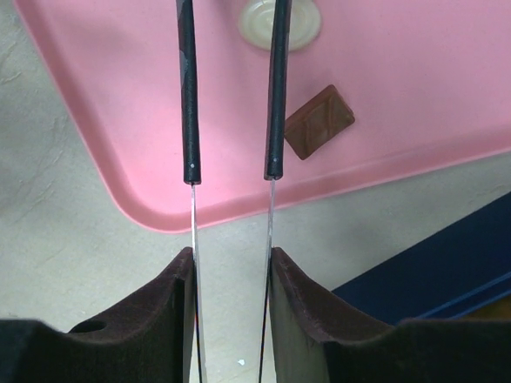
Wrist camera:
> Along the image's horizontal axis, which side of the jaws does the pink tray seen at (428, 61) fall on?
right
> Is the hand placed to the right of the brown bar? Yes or no?
no
> Quick one: in the image, is the brown bar down or up from the pink tray seen at (428, 61)?
down
> Advancing 100 mm: do the gripper fingertips pass the brown bar? Yes or no?
yes
